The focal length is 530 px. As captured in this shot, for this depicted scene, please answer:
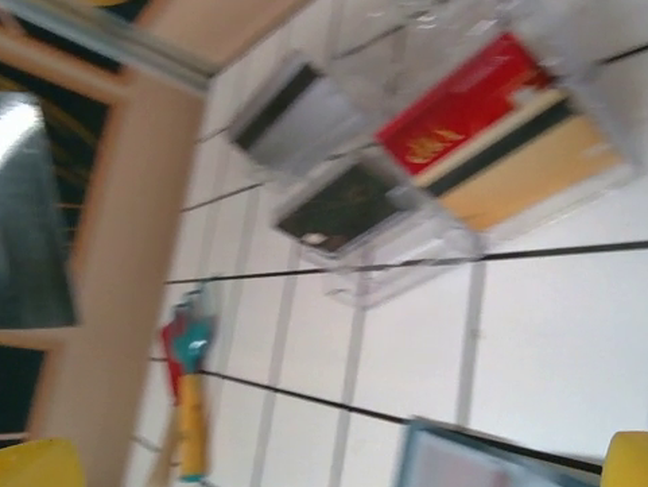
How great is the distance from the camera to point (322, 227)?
34.3 cm

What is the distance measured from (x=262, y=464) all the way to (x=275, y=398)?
54mm

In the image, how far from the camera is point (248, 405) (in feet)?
1.529

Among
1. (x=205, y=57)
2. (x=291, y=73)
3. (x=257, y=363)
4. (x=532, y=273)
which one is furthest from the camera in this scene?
(x=205, y=57)

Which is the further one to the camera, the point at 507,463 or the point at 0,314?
the point at 507,463

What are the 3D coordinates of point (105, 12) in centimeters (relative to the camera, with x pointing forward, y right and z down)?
(73.1, -29.5, -31.1)

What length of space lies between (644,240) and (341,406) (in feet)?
0.724

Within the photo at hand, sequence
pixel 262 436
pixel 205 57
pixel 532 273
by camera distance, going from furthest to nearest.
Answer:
pixel 205 57
pixel 262 436
pixel 532 273

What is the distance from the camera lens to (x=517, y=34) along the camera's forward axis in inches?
9.27

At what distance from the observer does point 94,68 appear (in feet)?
2.469

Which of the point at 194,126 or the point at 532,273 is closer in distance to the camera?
the point at 532,273

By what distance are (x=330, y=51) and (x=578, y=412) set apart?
0.394 metres

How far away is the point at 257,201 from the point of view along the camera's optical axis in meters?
0.553

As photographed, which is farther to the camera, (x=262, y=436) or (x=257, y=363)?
(x=257, y=363)

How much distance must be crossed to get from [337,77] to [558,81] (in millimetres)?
280

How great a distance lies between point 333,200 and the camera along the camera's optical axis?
0.322 m

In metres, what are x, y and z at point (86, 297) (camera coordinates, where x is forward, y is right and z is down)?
(0.708, -0.316, 0.072)

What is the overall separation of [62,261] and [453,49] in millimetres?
294

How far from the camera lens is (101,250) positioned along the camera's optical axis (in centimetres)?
72.6

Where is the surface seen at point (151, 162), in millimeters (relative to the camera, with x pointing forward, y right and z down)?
(780, -250, -117)

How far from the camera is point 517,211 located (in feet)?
0.948

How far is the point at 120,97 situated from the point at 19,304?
0.643m

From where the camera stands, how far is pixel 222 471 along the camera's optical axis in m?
0.470
